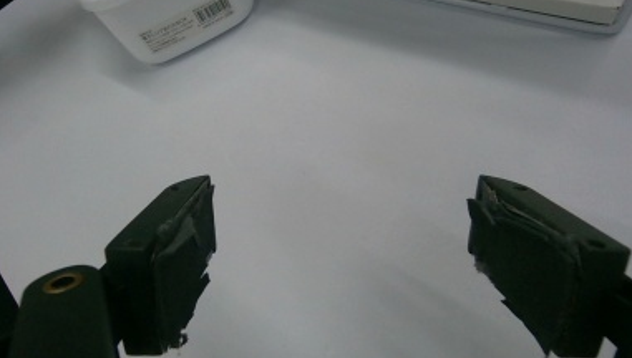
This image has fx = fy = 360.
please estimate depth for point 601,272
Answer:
~65 mm
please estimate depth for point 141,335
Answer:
~69 mm
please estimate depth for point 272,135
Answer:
~213 mm
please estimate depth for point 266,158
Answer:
~205 mm
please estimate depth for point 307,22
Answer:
~255 mm
